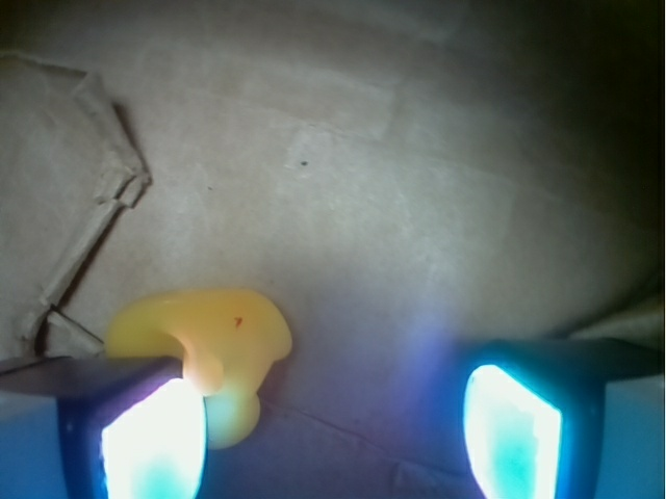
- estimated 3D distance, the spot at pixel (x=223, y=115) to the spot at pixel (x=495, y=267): 7.7 centimeters
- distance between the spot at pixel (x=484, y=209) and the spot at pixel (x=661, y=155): 4.8 centimeters
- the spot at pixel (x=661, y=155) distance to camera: 7.6 centimeters
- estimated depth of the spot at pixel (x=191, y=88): 8.7 centimeters
